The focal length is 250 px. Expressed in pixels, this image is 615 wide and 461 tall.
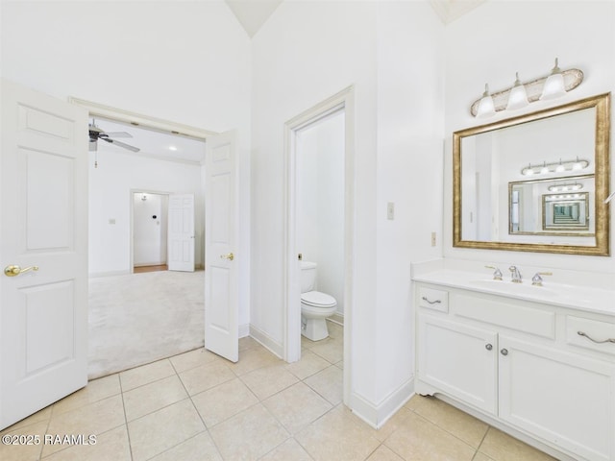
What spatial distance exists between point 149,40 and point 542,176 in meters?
3.28

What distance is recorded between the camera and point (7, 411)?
58.6 inches

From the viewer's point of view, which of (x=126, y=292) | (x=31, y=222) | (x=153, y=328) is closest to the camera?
(x=31, y=222)

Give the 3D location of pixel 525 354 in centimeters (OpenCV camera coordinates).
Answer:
(117, 67, 137)

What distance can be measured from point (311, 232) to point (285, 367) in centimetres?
175

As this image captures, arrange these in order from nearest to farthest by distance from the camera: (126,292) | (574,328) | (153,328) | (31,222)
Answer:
1. (574,328)
2. (31,222)
3. (153,328)
4. (126,292)

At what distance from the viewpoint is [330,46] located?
6.09 feet

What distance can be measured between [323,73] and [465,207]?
5.04 ft

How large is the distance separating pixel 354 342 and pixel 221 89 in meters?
2.66

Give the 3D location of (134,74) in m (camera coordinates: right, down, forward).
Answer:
(-1.46, -1.32, 2.15)

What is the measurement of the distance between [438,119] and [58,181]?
284 centimetres

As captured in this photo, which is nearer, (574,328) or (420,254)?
(574,328)

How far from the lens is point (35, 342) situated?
5.34 ft

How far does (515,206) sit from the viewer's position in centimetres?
186

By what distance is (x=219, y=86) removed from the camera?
2.61 meters

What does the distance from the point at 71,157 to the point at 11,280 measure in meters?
0.86

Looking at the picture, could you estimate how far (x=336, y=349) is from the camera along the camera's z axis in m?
2.49

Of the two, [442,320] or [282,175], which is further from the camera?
[282,175]

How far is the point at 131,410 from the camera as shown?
165 centimetres

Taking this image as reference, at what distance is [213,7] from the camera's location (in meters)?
2.56

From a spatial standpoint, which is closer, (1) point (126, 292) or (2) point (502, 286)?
(2) point (502, 286)

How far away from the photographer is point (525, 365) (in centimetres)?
137

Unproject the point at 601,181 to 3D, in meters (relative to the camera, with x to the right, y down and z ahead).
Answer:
(1.73, -0.29, 1.50)
